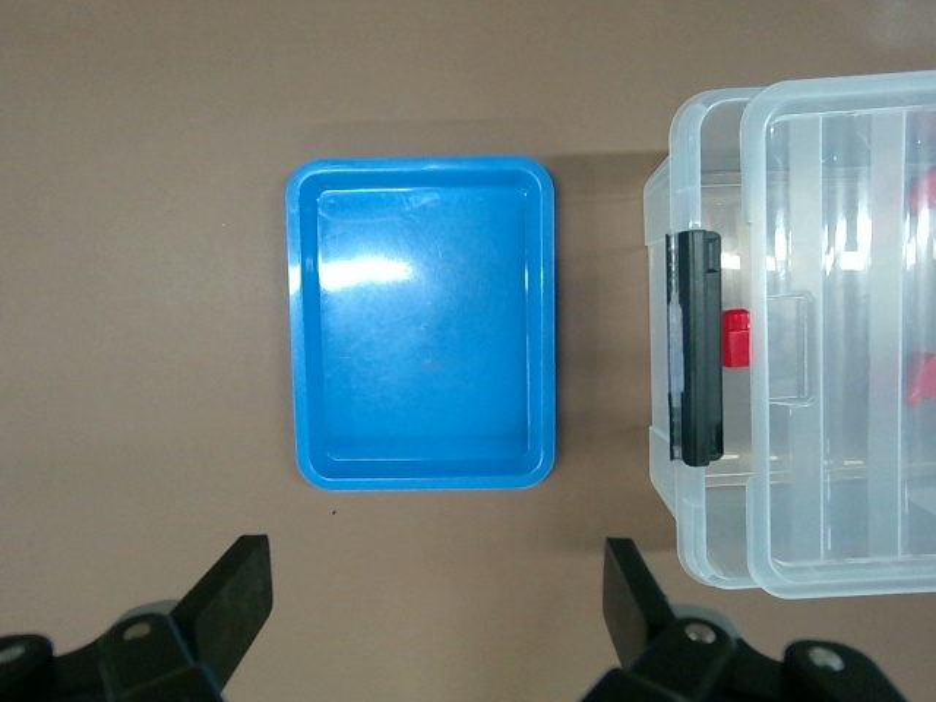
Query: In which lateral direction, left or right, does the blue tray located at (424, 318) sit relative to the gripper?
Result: left
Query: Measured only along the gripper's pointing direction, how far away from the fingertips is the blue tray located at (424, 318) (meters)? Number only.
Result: 0.437
